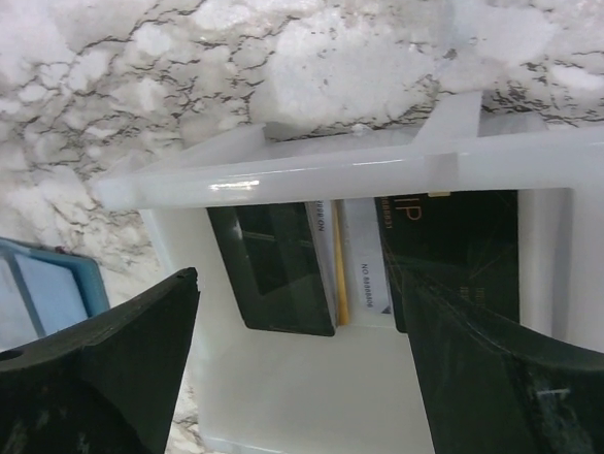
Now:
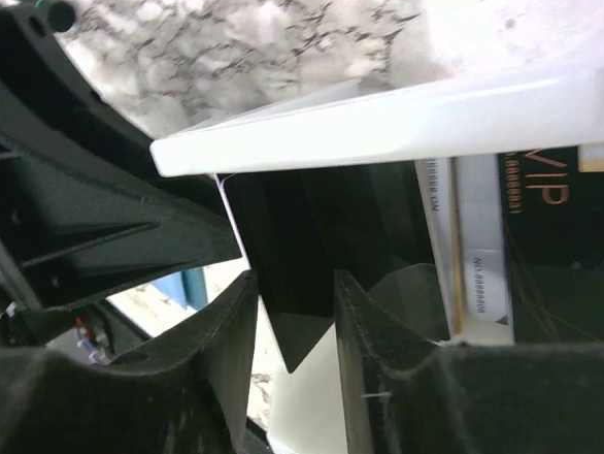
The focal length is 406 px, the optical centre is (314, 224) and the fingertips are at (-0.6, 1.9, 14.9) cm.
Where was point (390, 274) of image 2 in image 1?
[284, 284]
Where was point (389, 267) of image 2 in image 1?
[283, 277]
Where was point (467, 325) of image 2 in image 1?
[358, 317]
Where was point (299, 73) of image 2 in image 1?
[181, 132]
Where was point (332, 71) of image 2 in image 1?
[208, 127]
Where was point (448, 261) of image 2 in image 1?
[332, 269]
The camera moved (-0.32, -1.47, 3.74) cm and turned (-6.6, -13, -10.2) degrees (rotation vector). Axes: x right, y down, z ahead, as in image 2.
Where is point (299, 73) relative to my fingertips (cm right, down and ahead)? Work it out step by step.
In image 1: (181, 132)
Lens distortion: small
Without the rotation = (181, 132) rotated by (6.6, 13, 10.2) degrees = (296, 72)
Disparity in x = 296 - 299 = -3 px, too small to triangulate
Depth ≈ 16.7 cm
Right of the camera = (x - centre x) × depth / focal length = (299 - 314) × 16.7 / 406 = -0.6 cm
Down from the camera = (y - centre y) × depth / focal length = (73 - 224) × 16.7 / 406 = -6.2 cm
Offset = (right, down, depth) - fingertips = (-0.6, -6.2, 16.7) - (-0.6, 1.9, 14.9) = (0.0, -8.1, 1.8) cm
Between the fingers? no
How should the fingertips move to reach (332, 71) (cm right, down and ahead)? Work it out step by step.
In image 1: (208, 127)
Lens distortion: small
Without the rotation = (208, 127) rotated by (6.6, 13, 10.2) degrees = (323, 70)
Disparity in x = 323 - 332 = -9 px, too small to triangulate
Depth ≈ 15.7 cm
Right of the camera = (x - centre x) × depth / focal length = (332 - 314) × 15.7 / 406 = 0.7 cm
Down from the camera = (y - centre y) × depth / focal length = (71 - 224) × 15.7 / 406 = -5.9 cm
Offset = (right, down, depth) - fingertips = (0.7, -5.9, 15.7) - (-0.6, 1.9, 14.9) = (1.3, -7.8, 0.8) cm
Between the fingers? no
